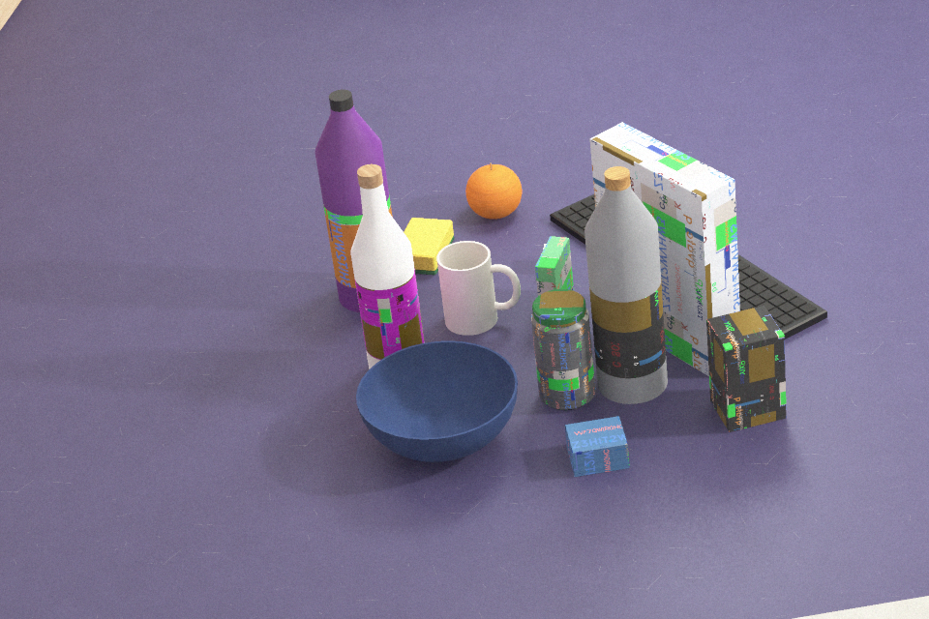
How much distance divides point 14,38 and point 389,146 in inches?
31.60

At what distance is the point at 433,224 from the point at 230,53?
0.71 m

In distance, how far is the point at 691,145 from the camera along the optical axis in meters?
3.27

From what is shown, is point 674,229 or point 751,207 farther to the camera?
point 751,207

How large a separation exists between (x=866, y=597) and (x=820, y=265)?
0.65 m

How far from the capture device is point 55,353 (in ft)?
9.86

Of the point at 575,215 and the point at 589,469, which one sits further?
the point at 575,215

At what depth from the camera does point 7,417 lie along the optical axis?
2897mm

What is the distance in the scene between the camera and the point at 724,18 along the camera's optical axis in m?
3.58

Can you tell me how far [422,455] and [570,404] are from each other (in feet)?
0.71

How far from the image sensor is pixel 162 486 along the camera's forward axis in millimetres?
2745

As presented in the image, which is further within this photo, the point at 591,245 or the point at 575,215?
the point at 575,215

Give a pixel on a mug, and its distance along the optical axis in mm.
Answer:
[471,287], 2898 mm

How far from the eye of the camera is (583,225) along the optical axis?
3097 mm

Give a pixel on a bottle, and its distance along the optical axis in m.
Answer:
(384, 275), 2.767 m

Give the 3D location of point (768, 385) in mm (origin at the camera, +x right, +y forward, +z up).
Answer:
(366, 2693, -91)

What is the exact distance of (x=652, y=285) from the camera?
269.9 centimetres

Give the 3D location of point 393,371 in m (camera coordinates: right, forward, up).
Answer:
(-0.089, 2.802, -0.078)

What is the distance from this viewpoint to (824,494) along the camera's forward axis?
2.61 meters
